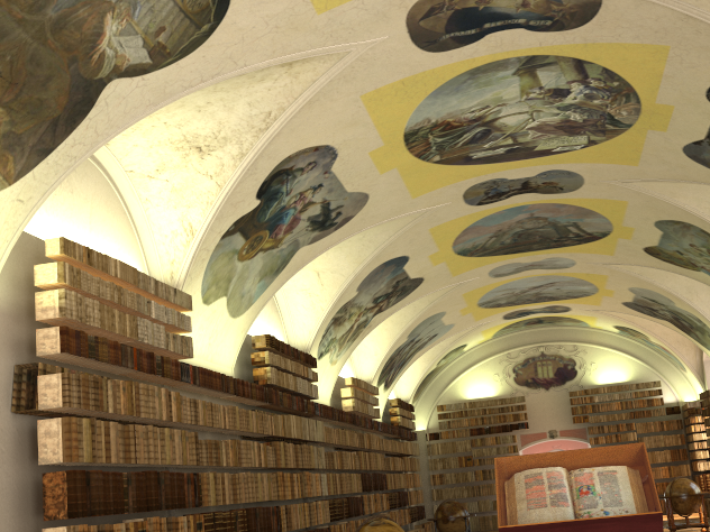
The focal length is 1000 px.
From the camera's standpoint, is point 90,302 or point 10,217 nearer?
point 10,217

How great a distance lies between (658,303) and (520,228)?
873 centimetres

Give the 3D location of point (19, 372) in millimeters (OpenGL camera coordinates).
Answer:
(-3576, -1134, -10697)

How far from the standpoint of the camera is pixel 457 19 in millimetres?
12537

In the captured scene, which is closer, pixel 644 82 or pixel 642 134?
pixel 644 82

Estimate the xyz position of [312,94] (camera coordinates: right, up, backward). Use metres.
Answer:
(-0.55, 2.27, -13.25)

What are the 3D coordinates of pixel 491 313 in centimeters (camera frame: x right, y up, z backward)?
(465, -163, -3377)

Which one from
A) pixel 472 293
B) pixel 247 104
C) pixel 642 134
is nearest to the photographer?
pixel 247 104

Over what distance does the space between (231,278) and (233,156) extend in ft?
9.89

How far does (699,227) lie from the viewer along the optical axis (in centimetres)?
2088

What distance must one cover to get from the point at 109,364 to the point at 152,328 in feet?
4.55

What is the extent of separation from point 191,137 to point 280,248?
4083 mm

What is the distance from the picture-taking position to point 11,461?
33.9 ft

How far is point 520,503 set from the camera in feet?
25.7

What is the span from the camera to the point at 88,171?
1315 cm

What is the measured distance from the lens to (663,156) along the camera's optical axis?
17508 mm

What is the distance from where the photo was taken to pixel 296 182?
15513 millimetres

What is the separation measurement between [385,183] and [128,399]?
24.1 feet

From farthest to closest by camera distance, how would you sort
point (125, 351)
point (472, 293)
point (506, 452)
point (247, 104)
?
point (506, 452) → point (472, 293) → point (247, 104) → point (125, 351)

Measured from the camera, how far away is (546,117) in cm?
1621

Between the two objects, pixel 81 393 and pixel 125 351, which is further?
pixel 125 351

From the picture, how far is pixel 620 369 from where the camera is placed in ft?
124

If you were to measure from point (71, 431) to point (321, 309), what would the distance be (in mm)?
11843
